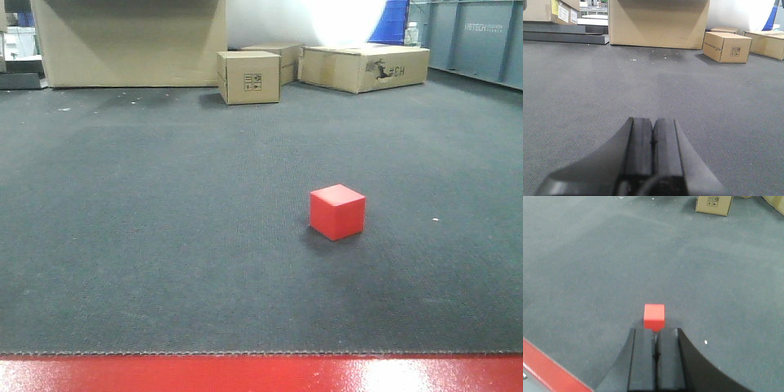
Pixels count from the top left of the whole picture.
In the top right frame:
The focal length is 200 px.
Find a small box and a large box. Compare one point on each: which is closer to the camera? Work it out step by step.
Small box: at (727, 47), depth ≈ 73.8 cm
Large box: at (657, 22), depth ≈ 90.9 cm
Compare the depths: 73.8 < 90.9
Closer to the camera: small box
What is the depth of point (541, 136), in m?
0.32
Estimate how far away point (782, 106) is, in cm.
45.8
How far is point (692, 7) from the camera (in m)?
0.90
